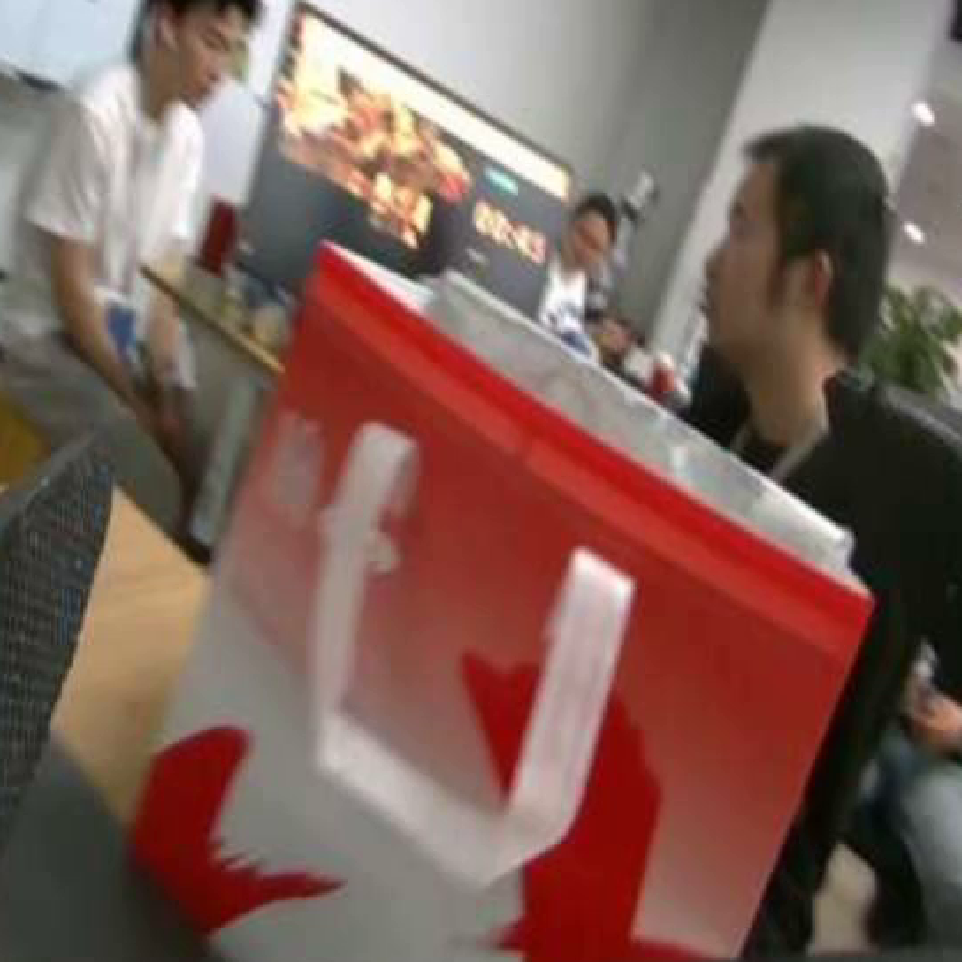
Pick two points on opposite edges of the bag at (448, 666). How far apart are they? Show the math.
True span ~ 29.2 cm
Opposite edges: (214, 588), (801, 784)
Span in pixels = sqrt((801 - 214)**2 + (784 - 588)**2) = 619 px
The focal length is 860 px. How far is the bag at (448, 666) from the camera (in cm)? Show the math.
Depth = focal length * true span / span in pixels = 860 * 29.2 / 619 = 40.6 cm
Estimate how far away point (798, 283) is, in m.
1.08
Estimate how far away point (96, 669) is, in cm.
61.7
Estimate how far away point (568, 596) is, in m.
0.34
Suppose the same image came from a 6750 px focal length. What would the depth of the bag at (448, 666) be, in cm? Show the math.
Depth = focal length * true span / span in pixels = 6750 * 29.2 / 619 = 318.4 cm
